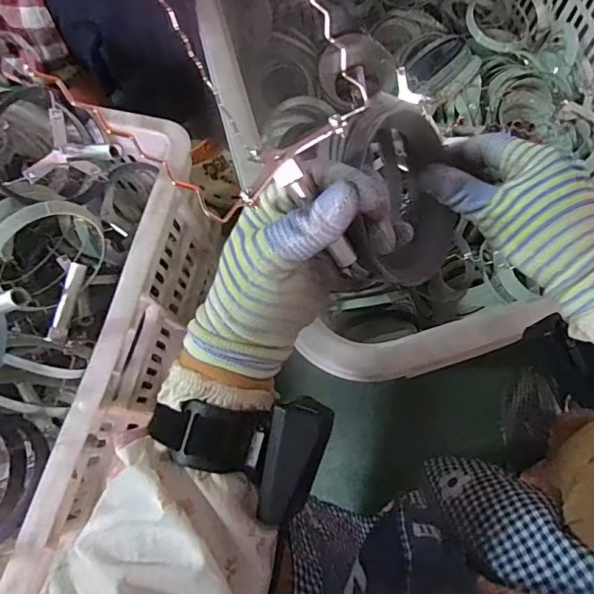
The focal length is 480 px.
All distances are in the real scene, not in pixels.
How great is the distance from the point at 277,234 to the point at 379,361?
196 mm

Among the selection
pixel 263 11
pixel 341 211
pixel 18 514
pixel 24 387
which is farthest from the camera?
pixel 263 11

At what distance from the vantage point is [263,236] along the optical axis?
25.8cm

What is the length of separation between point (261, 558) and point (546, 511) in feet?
0.919

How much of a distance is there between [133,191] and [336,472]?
504mm

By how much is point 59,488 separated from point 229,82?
16.31 inches

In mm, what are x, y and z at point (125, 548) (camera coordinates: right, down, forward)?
(-88, 131, 276)

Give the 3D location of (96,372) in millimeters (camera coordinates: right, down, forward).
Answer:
(-169, 62, 436)

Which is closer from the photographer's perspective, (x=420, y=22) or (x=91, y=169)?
(x=91, y=169)

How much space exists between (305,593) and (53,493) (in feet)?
0.699

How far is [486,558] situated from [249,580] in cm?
25.4

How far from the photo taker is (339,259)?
28.7cm

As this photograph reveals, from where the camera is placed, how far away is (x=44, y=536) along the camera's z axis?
1.328ft

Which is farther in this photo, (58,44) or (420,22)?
(420,22)

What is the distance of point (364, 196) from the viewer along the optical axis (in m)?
0.244

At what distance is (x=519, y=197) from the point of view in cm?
30.5

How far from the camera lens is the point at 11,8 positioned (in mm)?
584

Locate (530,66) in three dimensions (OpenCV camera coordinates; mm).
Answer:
(360, -355, 678)

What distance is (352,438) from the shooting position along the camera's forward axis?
2.530 ft

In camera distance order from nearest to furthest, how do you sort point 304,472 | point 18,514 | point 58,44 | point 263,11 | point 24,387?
point 304,472 < point 18,514 < point 24,387 < point 58,44 < point 263,11

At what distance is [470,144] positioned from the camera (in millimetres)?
330

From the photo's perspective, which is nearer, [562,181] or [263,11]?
[562,181]

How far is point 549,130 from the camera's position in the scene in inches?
26.70
